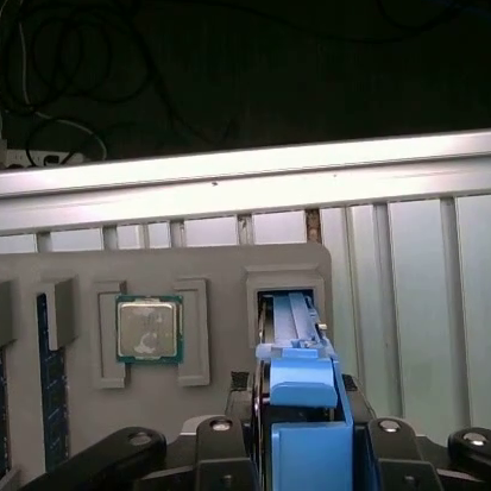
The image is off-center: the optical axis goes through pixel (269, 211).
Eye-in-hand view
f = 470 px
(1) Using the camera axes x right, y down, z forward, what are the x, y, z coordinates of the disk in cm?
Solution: (0.9, 4.6, 12.2)
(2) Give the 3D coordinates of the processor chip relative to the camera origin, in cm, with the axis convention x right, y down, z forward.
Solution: (-6.6, 6.5, 26.0)
